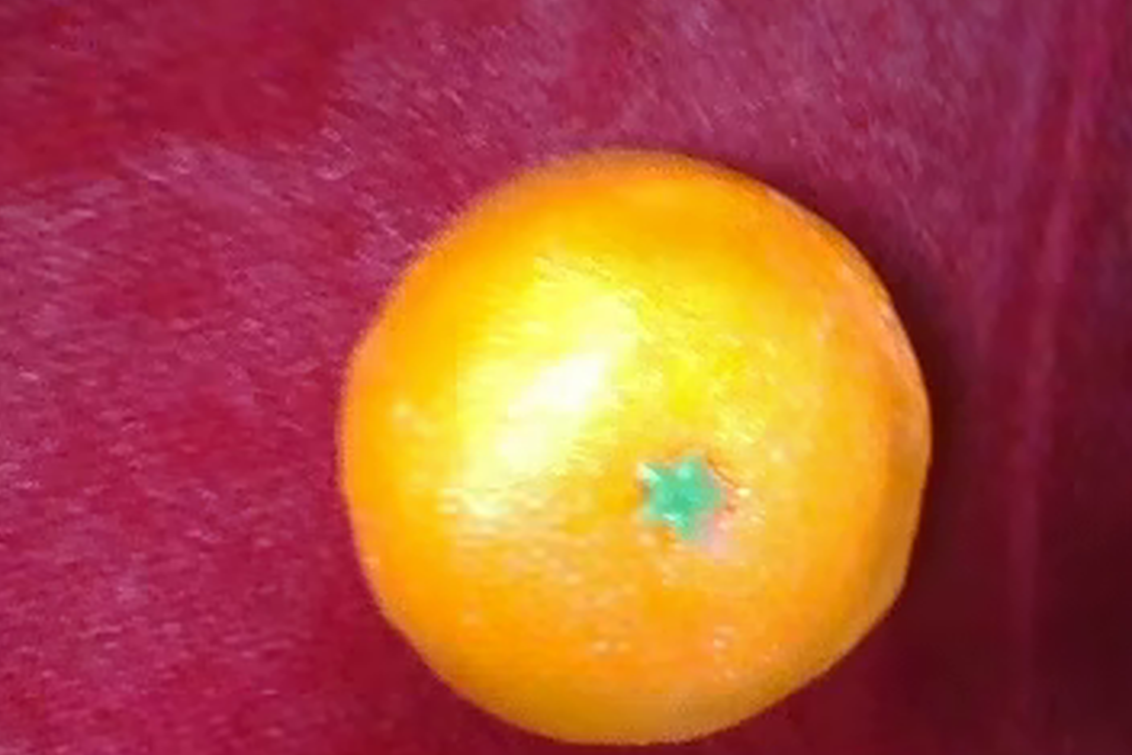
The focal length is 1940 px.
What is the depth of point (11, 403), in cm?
26.1
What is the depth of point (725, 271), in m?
0.220
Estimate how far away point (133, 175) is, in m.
0.256
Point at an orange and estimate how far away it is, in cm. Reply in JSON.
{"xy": [638, 403], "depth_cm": 21.8}
